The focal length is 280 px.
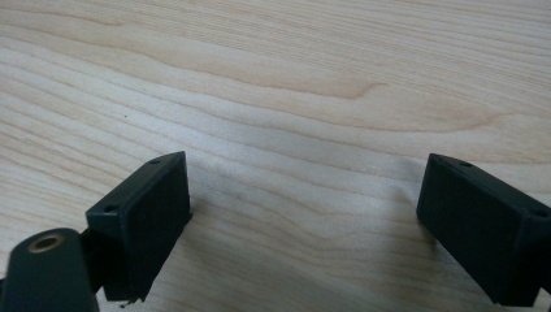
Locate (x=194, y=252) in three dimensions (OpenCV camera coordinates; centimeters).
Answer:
(-2.7, 3.3, 9.5)

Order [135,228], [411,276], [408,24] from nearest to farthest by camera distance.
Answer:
[135,228] < [411,276] < [408,24]

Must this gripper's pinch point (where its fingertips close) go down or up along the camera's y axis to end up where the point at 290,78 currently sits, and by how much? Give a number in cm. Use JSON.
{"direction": "up", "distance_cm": 4.2}

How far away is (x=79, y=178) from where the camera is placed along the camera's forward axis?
107mm

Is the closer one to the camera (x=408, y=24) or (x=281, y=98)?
(x=281, y=98)

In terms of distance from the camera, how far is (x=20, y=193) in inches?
4.11

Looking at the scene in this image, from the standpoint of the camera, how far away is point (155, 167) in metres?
0.08

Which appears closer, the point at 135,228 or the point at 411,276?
the point at 135,228

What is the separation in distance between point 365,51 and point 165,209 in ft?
0.38

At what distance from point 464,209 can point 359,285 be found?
0.129 feet

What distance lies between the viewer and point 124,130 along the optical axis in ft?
0.38

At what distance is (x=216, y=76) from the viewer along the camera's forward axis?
5.14 inches

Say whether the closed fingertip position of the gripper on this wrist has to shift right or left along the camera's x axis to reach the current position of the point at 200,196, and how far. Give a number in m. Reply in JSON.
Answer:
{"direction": "left", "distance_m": 0.036}

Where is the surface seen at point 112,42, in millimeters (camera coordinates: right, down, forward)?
(-82, -57, 142)

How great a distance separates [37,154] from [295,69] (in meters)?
0.11

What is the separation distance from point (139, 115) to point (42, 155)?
0.04m

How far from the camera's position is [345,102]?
0.403 feet

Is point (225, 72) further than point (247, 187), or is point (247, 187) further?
point (225, 72)

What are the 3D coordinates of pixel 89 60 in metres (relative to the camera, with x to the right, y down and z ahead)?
(-0.090, -0.046, 0.136)

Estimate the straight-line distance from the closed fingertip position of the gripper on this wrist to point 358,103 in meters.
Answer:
0.04

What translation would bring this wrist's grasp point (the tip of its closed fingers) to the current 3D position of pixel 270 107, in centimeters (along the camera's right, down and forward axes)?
(-1.1, -2.7, 0.9)

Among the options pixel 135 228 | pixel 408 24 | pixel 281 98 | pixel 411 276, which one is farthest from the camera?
pixel 408 24

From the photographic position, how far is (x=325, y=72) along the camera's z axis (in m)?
0.13

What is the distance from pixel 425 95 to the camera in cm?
12.4

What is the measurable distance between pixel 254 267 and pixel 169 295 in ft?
0.09

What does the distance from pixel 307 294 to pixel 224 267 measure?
0.092 feet

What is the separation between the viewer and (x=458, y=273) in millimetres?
91
